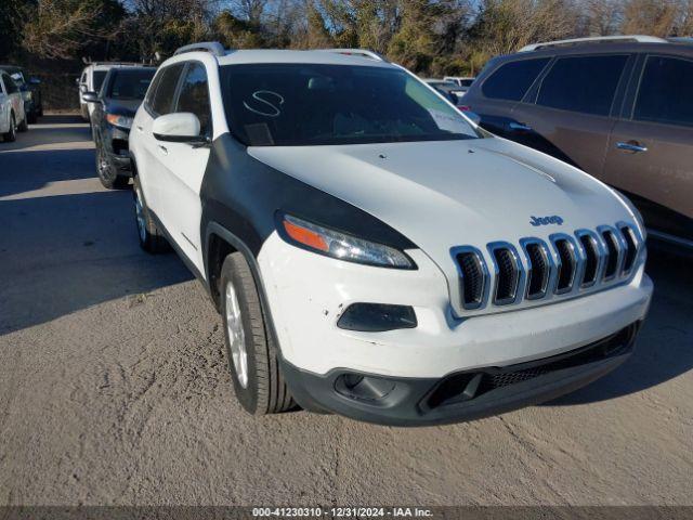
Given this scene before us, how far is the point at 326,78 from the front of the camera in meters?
3.85

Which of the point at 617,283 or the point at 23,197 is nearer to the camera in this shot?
the point at 617,283

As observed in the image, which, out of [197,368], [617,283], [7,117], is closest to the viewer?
[617,283]

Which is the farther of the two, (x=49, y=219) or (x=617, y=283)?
(x=49, y=219)

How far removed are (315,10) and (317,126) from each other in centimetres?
2802

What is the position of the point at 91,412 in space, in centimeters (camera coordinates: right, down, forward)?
(-124, 74, 299)

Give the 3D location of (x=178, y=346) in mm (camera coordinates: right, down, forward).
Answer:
(-1010, 516, 3695)

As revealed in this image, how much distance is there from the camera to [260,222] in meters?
2.56

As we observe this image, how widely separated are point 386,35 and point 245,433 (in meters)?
28.5

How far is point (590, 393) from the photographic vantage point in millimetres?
3234

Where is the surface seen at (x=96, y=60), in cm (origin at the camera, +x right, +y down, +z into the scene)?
(-992, -794, 2448)

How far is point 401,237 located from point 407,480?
3.37ft

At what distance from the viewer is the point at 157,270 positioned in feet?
16.5

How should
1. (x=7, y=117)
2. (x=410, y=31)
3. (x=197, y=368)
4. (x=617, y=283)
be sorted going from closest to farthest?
1. (x=617, y=283)
2. (x=197, y=368)
3. (x=7, y=117)
4. (x=410, y=31)

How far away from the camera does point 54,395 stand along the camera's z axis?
3.13m

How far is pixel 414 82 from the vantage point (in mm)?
4254

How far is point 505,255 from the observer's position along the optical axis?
7.86 feet

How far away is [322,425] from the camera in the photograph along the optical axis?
115 inches

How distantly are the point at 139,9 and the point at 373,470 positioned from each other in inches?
1124

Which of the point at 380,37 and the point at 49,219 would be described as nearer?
the point at 49,219

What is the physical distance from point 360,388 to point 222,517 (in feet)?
2.35

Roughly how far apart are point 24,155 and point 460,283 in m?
11.4

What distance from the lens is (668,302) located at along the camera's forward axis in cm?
444
